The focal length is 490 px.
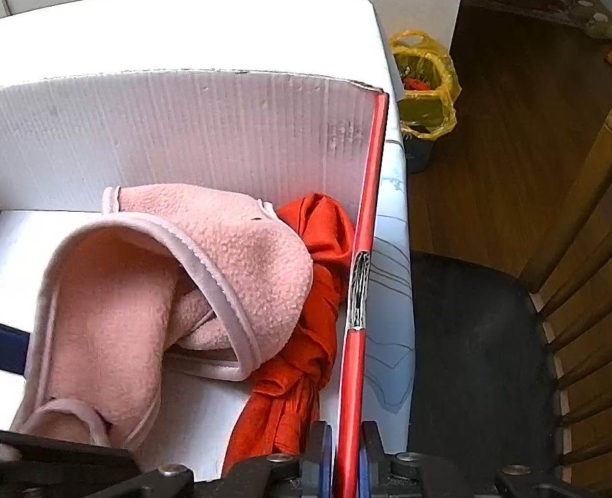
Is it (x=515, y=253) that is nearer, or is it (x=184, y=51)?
(x=184, y=51)

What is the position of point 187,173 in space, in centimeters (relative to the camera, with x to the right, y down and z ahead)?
(-6.6, -4.3, 26.7)

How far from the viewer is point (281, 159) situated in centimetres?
24.6

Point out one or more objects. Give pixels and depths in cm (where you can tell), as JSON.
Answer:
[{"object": "white table", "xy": [216, 25], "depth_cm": 47.5}, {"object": "hat", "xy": [216, 267]}, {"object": "yellow bag", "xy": [430, 77], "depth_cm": 131.3}]

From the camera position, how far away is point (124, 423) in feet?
0.602

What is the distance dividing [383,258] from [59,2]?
1.423 m

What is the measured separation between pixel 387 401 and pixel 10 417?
20.7 centimetres

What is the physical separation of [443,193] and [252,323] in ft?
3.993

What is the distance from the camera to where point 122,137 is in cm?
25.5

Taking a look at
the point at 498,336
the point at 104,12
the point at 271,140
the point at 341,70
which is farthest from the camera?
the point at 498,336

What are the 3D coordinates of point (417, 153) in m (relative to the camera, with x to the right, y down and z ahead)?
(0.308, -0.272, 1.330)

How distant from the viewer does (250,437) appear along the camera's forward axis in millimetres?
188

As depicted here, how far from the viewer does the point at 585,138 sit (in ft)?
4.973

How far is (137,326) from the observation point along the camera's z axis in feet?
0.623

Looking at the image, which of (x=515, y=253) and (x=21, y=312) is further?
(x=515, y=253)

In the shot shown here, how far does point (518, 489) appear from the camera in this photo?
72 millimetres

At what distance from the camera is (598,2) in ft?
7.155

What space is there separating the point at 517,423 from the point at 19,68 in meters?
0.742
